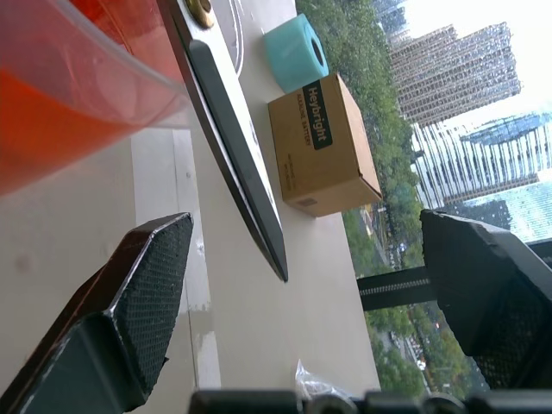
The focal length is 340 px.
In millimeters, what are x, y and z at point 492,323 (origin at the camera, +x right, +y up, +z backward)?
(44, -23, -69)

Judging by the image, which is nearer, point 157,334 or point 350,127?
point 157,334

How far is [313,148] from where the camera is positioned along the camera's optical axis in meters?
0.356

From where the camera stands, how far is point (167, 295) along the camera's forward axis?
0.267 ft

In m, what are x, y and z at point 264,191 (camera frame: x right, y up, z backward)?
(-0.003, 0.005, -0.104)

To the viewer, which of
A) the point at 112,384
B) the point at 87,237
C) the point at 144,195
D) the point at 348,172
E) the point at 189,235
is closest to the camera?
the point at 112,384

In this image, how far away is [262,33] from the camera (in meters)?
0.437

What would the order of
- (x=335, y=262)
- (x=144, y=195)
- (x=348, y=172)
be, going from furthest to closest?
1. (x=335, y=262)
2. (x=348, y=172)
3. (x=144, y=195)

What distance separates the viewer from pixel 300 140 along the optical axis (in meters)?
0.365

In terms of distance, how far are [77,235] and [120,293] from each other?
106 mm

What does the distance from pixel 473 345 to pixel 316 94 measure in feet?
1.073

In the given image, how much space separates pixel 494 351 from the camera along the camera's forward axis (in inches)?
2.70

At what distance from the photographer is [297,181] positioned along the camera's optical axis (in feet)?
1.173

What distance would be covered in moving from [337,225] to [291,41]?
27.6 centimetres

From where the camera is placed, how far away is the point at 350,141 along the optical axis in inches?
13.28

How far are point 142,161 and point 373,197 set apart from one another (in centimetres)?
26.1

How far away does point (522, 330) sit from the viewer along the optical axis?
0.062 meters

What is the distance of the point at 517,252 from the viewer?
0.067 meters

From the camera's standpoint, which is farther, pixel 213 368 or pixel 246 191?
pixel 213 368

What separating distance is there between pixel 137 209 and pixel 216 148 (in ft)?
0.360

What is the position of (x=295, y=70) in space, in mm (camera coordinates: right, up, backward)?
(28, 172, -427)

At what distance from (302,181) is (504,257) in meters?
0.291

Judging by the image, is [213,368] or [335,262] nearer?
[213,368]
